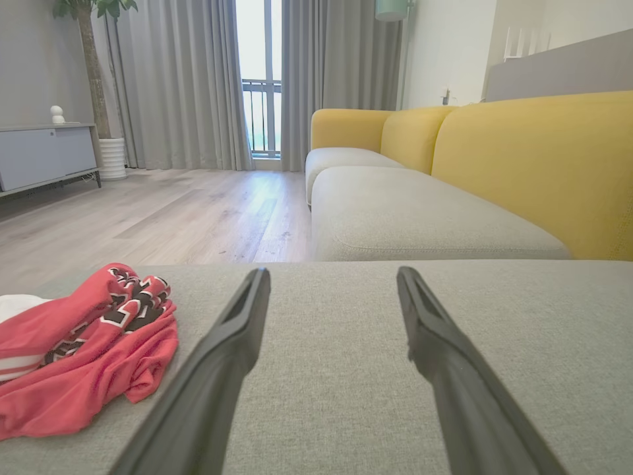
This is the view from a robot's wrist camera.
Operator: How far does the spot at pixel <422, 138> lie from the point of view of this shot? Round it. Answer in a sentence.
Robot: In camera coordinates, the spot at pixel <422, 138> has a depth of 1.8m.
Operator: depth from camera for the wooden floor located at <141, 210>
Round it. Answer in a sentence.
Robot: The wooden floor located at <141, 210> has a depth from the camera of 2.1m.
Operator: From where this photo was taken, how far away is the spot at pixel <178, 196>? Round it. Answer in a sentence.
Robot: From where the picture was taken, the spot at pixel <178, 196> is about 2.5m away.
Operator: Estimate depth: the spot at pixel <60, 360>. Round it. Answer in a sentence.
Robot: The camera sees the spot at pixel <60, 360> at a depth of 0.2m.
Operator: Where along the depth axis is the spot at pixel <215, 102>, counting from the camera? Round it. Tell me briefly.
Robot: The scene depth at the spot at pixel <215, 102> is 3.5m.
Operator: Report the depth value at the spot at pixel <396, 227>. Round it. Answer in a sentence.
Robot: The range from the camera to the spot at pixel <396, 227> is 0.7m.
